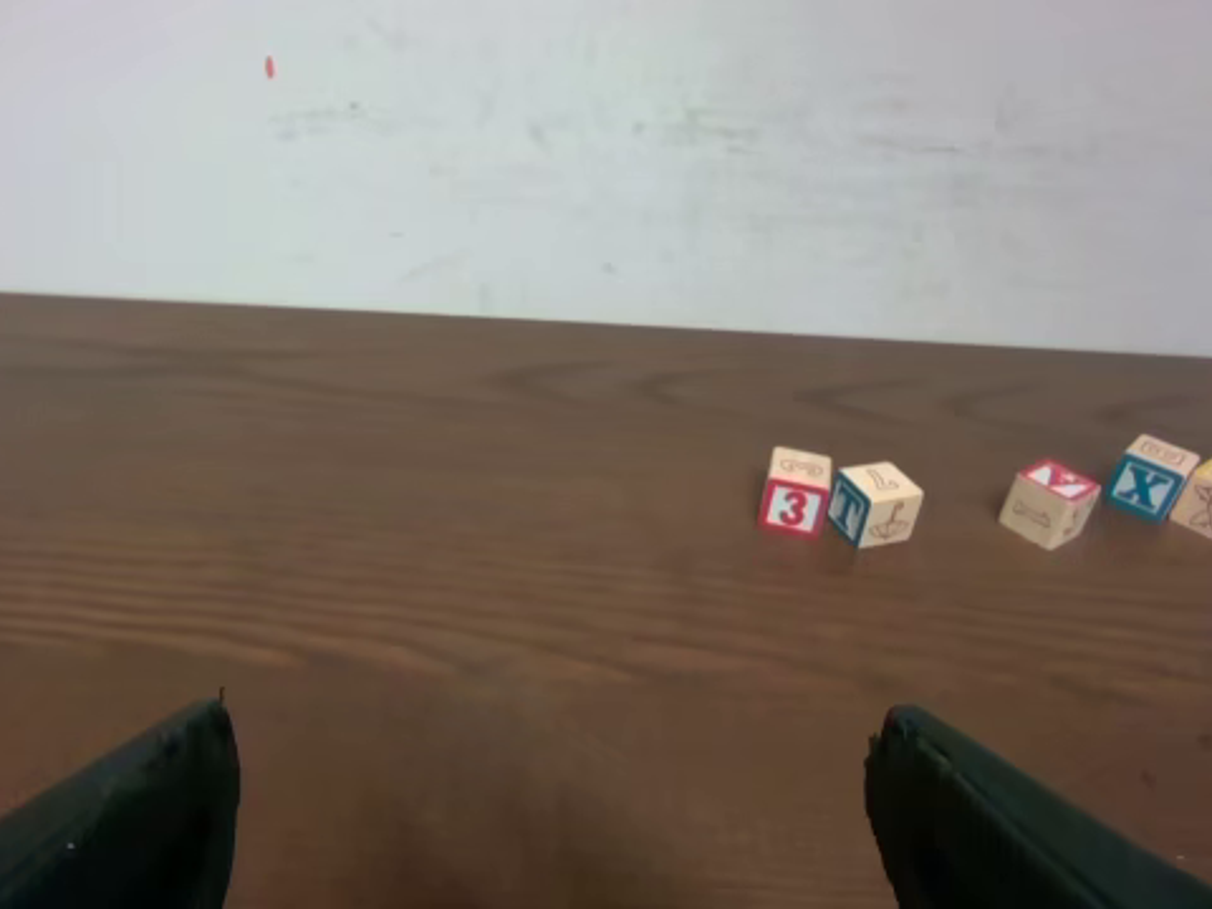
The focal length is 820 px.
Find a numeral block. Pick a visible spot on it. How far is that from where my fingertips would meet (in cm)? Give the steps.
Where the fingertips would meet: pixel (548, 746), depth ≈ 9.5 cm
Numeral block: pixel (1152, 468), depth ≈ 42.2 cm
Ahead = object depth − fingertip depth = 42.2 − 9.5 = 32.7 cm
Right of the fingertips ≈ 31.1 cm
Down from the fingertips ≈ -2.7 cm
Straight-line distance = √(ahead² + right² + down²) = √(32.7² + 31.1² + (-2.7)²) = 45.2 cm
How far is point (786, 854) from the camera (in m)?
0.264
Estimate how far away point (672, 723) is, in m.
0.306
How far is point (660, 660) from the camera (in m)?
0.334
